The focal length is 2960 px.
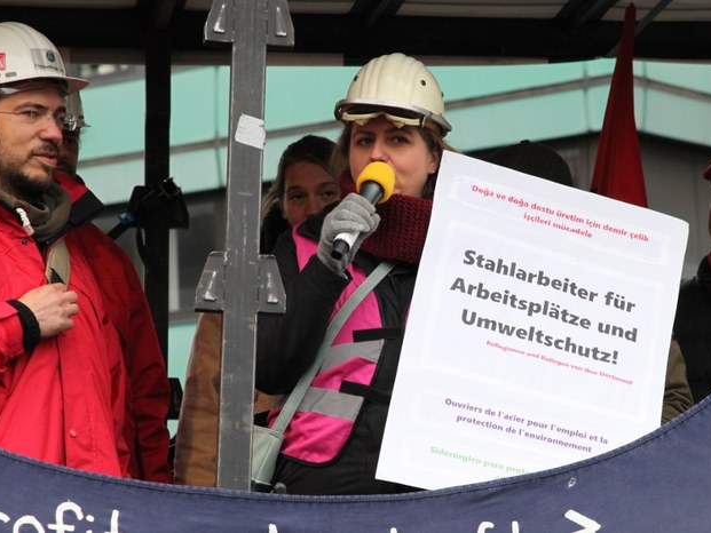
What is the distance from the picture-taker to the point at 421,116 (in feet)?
26.2

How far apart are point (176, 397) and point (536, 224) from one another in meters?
3.63

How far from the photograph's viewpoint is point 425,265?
7.51 meters

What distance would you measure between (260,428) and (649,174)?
68.4ft

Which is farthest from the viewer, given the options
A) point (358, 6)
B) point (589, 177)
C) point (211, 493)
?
point (589, 177)

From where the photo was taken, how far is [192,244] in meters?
39.2

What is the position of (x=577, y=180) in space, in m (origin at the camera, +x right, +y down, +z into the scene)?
(1.49, -0.58, 19.87)

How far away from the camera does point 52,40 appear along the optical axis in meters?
11.1

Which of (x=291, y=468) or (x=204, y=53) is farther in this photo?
(x=204, y=53)

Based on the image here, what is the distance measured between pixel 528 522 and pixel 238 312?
843mm

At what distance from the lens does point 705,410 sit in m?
7.18

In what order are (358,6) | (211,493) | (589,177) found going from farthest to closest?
(589,177), (358,6), (211,493)

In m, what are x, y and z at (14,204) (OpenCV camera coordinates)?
(-0.93, -0.17, 8.04)

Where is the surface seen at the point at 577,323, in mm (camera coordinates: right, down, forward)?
(573, 146, 7652)

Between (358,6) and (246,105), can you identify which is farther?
(358,6)

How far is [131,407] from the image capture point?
865 centimetres

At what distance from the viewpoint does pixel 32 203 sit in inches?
325

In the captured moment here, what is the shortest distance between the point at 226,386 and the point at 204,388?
1714mm

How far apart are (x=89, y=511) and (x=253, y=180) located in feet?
2.97

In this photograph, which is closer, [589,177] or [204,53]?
[204,53]

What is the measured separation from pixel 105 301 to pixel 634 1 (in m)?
3.50

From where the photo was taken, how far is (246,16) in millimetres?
7204

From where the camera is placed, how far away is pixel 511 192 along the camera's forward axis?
7692 mm
